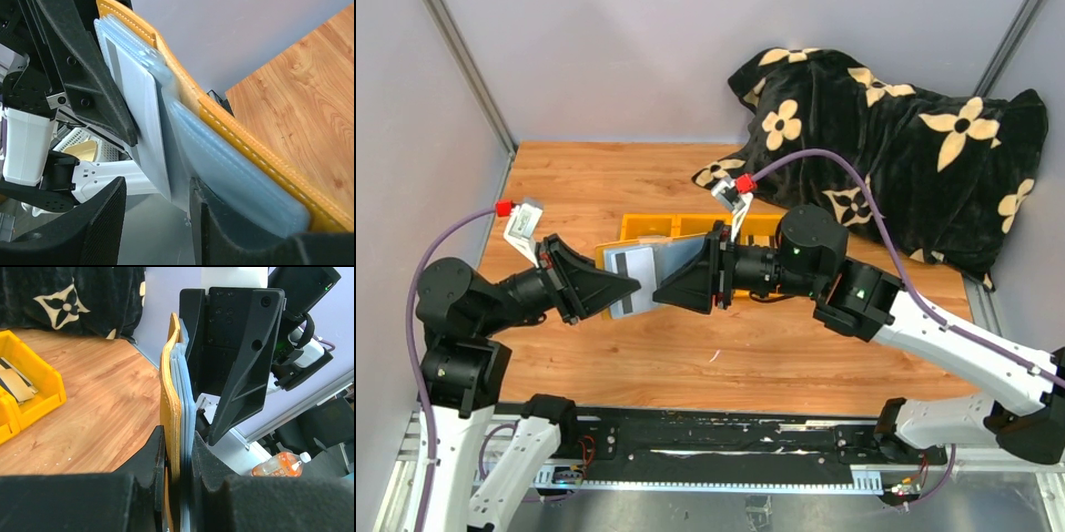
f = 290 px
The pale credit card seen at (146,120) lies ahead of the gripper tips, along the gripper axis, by 16 millimetres.
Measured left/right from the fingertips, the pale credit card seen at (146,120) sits 5 millimetres left.
